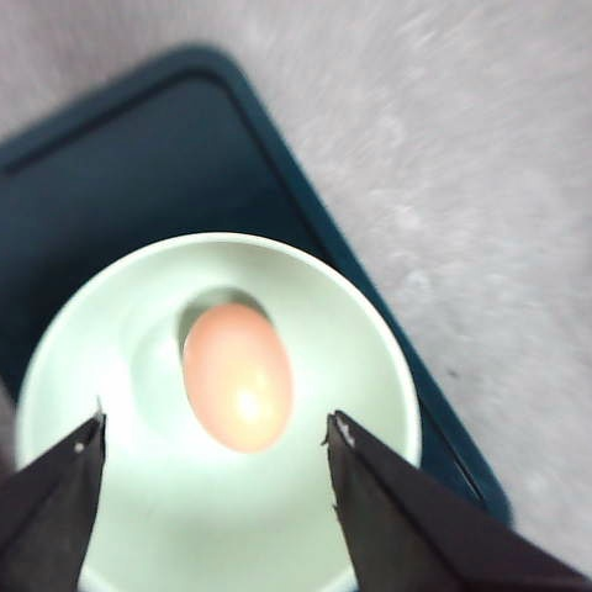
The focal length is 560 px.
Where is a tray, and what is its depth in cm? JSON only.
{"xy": [173, 151], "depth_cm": 26.3}
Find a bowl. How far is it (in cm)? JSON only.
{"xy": [197, 517], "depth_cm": 23.8}
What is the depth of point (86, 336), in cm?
21.1
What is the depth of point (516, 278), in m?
0.266
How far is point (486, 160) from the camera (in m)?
0.271
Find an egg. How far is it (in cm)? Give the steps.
Position in the image: (236, 363)
Opposite edges: (225, 305), (250, 452)
Size in pixels = √((250 - 225)² + (452 - 305)²) = 149 px
Physical size ≈ 6.4 cm
Distance from the camera = focal length · physical size / size in pixels = 560 · 6.4 / 149 = 24.1 cm
